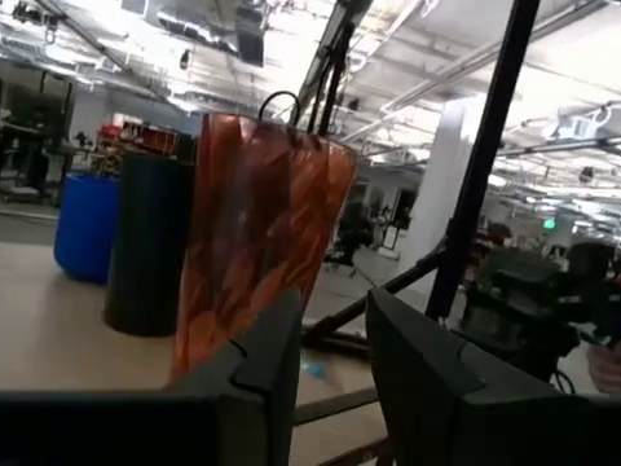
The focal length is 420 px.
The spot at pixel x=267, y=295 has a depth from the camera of 0.2 metres.
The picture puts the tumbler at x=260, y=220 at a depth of 0.2 metres.
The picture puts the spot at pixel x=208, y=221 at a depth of 0.2 metres.
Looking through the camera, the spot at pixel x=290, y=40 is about 4.8 metres away.
